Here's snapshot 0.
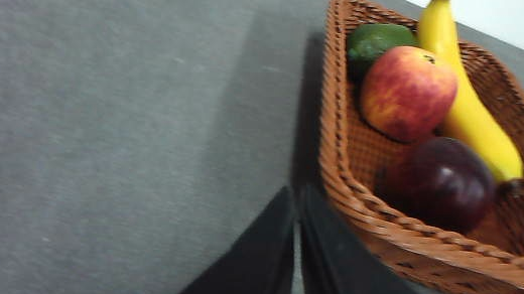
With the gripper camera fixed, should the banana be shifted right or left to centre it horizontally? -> Left
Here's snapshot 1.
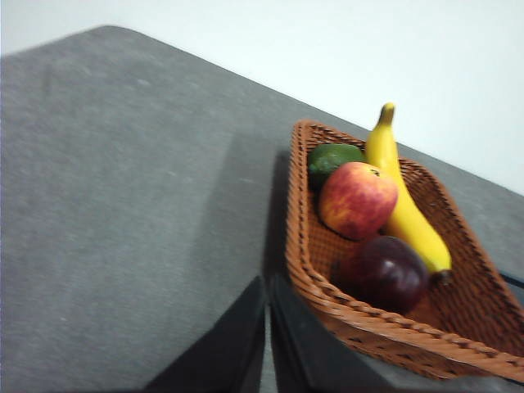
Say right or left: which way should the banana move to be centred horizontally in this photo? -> Left
